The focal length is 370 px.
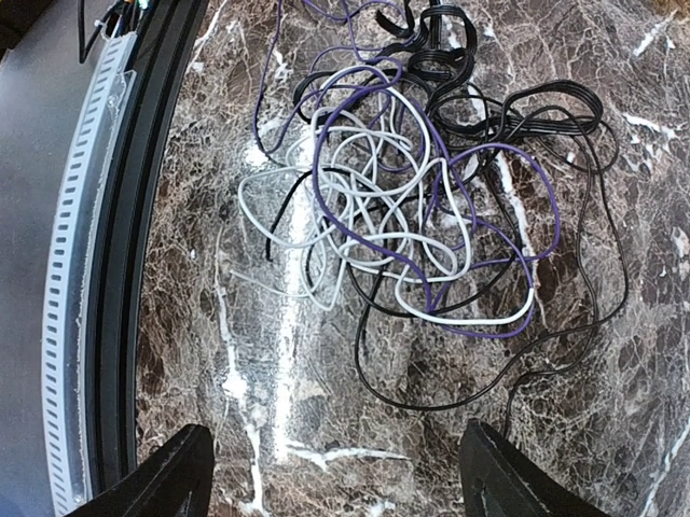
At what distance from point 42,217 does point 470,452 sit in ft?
1.217

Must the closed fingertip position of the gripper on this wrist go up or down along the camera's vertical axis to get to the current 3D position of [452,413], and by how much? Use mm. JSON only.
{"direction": "down", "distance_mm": 24}

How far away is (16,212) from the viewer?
28.7cm

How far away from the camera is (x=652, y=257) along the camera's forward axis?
0.479 ft

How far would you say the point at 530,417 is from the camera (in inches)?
6.10

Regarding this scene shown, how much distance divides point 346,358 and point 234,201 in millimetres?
111

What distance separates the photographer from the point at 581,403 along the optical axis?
148 mm

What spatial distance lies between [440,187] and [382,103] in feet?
0.203

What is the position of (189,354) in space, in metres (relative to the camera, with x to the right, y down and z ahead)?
(-0.089, 0.058, 0.209)

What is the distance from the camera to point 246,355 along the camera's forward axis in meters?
0.199

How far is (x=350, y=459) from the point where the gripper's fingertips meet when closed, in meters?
0.098

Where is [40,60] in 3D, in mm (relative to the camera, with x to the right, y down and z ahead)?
(-388, -262, 330)

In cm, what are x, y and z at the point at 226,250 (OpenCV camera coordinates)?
(-6.3, -0.5, 21.0)

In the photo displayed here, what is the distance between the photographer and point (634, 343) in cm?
14.4

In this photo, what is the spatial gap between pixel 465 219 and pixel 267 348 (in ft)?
0.408

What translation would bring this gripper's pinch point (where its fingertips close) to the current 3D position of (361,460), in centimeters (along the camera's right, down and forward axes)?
(1.4, 5.3, 8.1)

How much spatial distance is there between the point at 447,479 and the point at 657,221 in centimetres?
17.8

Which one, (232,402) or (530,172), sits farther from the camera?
(232,402)

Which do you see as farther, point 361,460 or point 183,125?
point 183,125

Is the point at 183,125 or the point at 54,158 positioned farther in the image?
the point at 54,158

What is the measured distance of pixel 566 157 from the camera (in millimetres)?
166

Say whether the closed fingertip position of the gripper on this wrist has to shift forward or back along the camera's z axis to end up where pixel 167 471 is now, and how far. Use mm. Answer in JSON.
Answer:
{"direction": "back", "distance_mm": 25}

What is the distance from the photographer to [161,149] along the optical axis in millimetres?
237

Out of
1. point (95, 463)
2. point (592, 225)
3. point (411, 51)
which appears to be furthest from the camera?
point (95, 463)

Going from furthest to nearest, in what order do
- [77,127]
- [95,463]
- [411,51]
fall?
[77,127], [95,463], [411,51]

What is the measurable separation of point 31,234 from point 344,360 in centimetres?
31.7

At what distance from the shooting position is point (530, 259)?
0.155 meters
